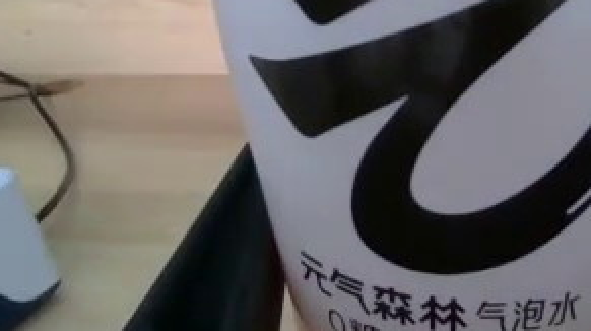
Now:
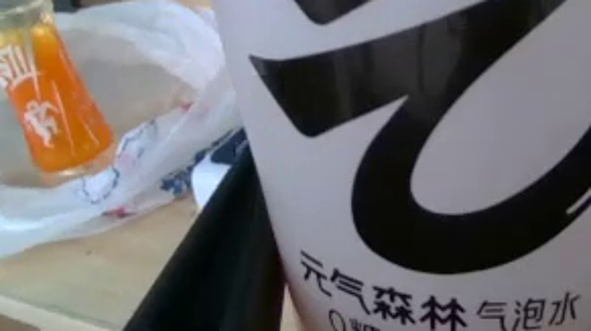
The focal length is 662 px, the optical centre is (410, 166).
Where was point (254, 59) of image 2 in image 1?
on the gripper
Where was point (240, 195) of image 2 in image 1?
on the gripper
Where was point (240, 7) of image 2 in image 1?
on the gripper
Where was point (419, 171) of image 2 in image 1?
moved
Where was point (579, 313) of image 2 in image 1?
on the gripper
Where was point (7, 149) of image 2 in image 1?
out of view
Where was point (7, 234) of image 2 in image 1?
out of view
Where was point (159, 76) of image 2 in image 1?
out of view
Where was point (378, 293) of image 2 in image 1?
on the gripper
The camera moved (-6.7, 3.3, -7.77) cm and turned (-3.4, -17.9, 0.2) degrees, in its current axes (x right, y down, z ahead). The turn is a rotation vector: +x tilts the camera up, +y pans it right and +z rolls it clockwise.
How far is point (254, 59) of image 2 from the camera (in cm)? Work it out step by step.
Match in image 1: it moves with the camera, so can't triangulate
Depth: about 7.6 cm
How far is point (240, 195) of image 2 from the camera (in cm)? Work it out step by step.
Match in image 1: it moves with the camera, so can't triangulate
Depth: about 10.3 cm
